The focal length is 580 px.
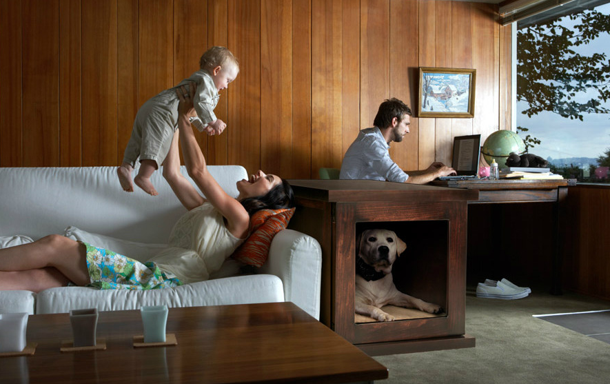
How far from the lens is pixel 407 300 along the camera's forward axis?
2607 millimetres

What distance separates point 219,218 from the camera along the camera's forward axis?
92.7 inches

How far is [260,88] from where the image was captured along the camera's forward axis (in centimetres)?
387

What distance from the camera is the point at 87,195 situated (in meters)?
2.62

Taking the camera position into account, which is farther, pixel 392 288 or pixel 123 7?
pixel 123 7

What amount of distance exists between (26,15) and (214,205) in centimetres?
212

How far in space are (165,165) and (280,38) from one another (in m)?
2.08

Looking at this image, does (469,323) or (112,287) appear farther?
(469,323)

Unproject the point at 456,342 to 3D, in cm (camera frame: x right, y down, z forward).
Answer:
(65, 64, 247)

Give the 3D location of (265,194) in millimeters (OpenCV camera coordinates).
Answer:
(-170, 9, 2487)

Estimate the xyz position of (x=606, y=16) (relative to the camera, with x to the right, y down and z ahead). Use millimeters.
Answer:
(1842, -1068, 3511)

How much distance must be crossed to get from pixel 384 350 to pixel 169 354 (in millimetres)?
1296

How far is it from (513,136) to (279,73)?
164cm

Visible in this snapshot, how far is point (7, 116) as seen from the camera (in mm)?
3464

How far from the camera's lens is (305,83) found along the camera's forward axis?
396 centimetres

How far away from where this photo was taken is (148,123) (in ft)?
5.23

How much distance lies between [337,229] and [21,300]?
1.13 metres

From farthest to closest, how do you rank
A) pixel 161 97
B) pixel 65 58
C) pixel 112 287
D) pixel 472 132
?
pixel 472 132, pixel 65 58, pixel 112 287, pixel 161 97

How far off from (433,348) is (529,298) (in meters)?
1.32

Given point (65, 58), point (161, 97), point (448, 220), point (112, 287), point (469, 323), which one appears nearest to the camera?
point (161, 97)

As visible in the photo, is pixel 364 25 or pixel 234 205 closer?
pixel 234 205

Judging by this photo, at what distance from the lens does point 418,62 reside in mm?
4186

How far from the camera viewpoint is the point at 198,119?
1662 mm
